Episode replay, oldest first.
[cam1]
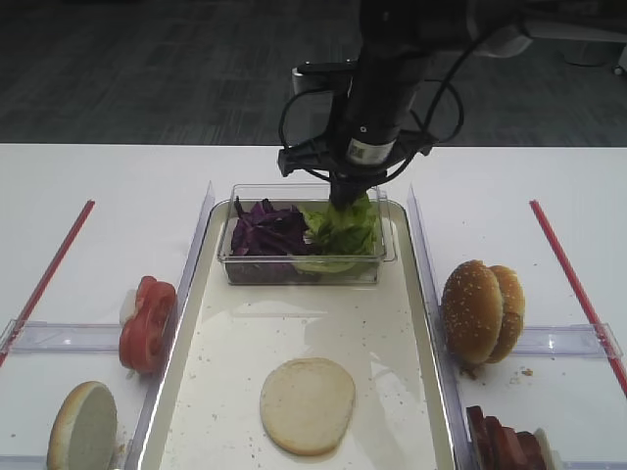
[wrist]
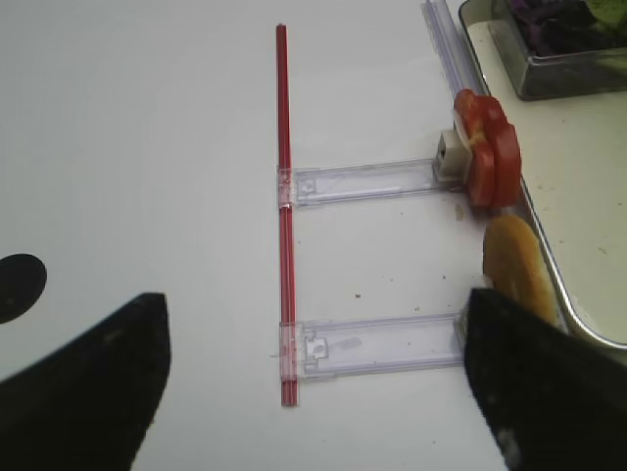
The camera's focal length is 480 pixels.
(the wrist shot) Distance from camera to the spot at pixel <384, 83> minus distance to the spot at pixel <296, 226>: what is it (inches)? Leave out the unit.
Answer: 3.2
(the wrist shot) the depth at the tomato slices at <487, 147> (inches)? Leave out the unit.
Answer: 12.6
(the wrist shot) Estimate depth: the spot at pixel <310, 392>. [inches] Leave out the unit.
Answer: 12.0
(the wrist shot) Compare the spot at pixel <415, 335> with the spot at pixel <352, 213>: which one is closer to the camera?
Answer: spot at pixel <415, 335>
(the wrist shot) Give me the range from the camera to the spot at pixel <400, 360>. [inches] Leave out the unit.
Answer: 12.2
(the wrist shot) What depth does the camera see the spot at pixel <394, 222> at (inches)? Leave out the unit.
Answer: 14.5
